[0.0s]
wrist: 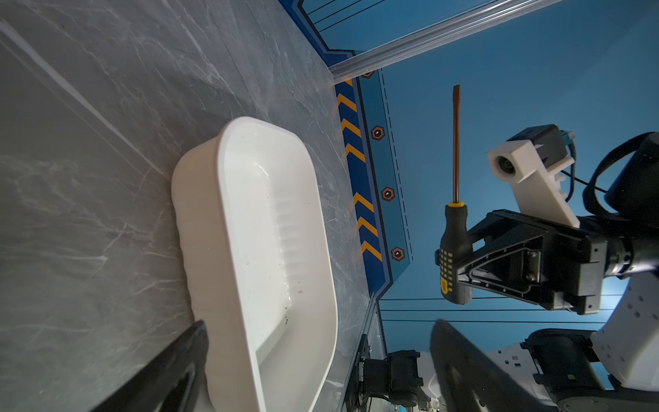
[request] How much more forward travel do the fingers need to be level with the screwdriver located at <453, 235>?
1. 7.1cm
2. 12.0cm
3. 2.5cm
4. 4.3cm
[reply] 2. 12.0cm
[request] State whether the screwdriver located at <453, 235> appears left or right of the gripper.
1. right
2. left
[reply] 1. right
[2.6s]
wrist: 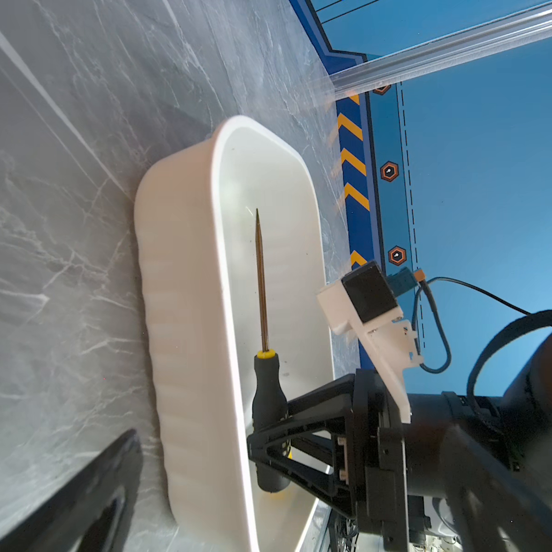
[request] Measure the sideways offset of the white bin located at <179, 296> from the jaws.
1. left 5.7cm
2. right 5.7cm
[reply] 1. left 5.7cm
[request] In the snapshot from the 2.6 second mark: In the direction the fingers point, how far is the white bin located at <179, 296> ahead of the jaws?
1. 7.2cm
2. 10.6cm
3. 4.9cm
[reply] 1. 7.2cm
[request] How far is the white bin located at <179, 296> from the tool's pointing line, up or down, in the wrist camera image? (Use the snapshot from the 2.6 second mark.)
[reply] up 0.8cm
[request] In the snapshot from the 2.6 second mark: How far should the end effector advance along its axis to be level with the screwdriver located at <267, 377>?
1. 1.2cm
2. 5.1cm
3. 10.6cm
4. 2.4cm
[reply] 3. 10.6cm
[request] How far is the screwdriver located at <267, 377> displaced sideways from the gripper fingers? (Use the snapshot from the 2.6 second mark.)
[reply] left 1.9cm
